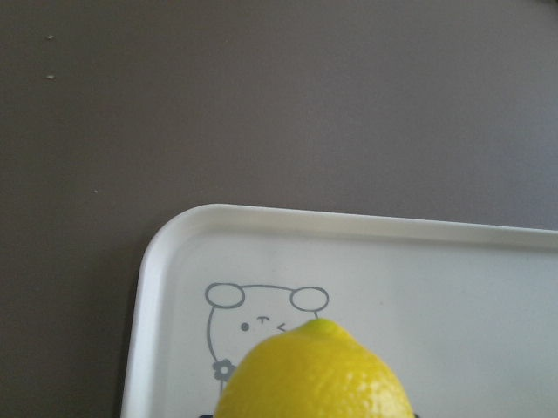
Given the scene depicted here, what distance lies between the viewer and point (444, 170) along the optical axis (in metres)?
0.241

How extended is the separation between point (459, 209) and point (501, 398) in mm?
100

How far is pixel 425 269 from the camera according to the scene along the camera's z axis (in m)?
0.215

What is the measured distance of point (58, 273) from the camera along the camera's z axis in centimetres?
18.2

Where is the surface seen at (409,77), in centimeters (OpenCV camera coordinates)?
(8.3, -8.5, 25.9)

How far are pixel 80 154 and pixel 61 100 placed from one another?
0.033 metres

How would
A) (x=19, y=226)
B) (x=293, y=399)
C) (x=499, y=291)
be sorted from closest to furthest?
(x=293, y=399), (x=19, y=226), (x=499, y=291)

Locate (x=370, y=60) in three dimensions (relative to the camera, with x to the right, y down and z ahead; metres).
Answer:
(0.058, -0.096, 0.258)

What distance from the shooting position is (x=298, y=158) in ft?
0.738

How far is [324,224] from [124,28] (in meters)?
0.159

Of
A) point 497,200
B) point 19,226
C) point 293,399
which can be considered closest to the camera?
point 293,399

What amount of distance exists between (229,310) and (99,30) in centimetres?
17.2

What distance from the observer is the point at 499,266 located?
224mm

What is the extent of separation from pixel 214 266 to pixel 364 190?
9.3 cm

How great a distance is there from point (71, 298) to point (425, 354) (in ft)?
0.552

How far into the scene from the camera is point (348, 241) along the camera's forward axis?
212mm

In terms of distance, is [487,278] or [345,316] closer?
[345,316]

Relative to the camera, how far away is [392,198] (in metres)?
0.228

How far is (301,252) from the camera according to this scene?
20.5 centimetres

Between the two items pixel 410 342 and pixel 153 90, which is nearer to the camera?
pixel 410 342

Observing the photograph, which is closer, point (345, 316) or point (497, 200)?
point (345, 316)

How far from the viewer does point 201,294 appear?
0.189 meters

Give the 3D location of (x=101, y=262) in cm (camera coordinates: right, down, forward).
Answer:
(-8.2, 2.4, 18.7)
